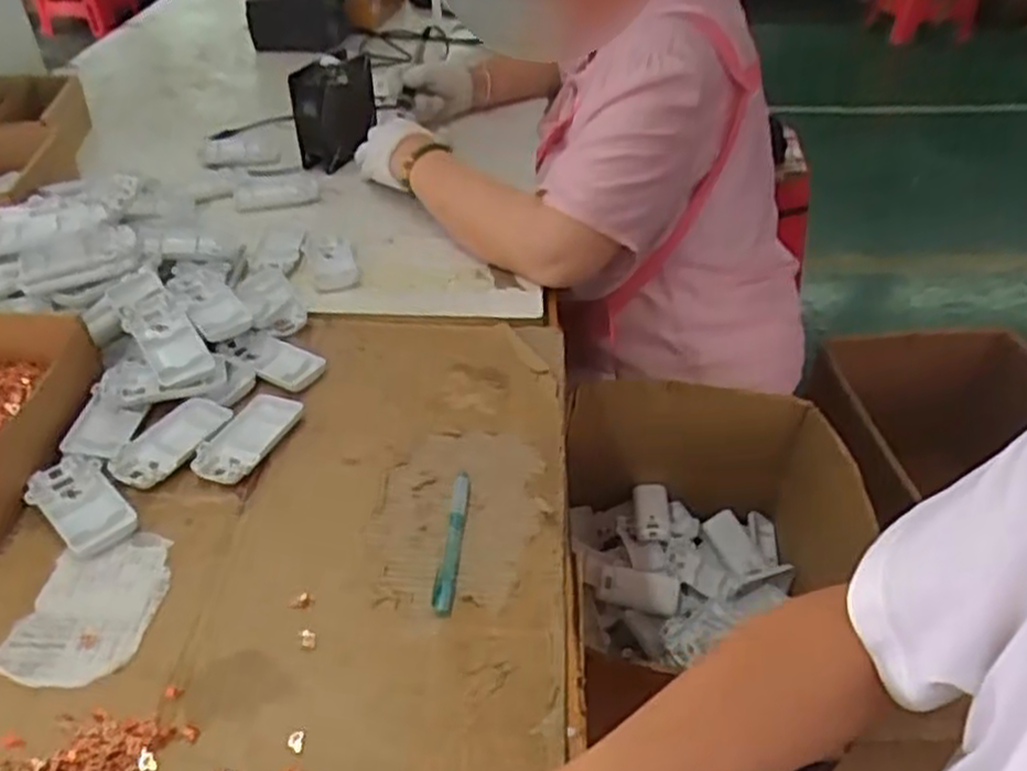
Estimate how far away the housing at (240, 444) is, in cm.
64.8
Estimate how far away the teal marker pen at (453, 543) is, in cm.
58.5
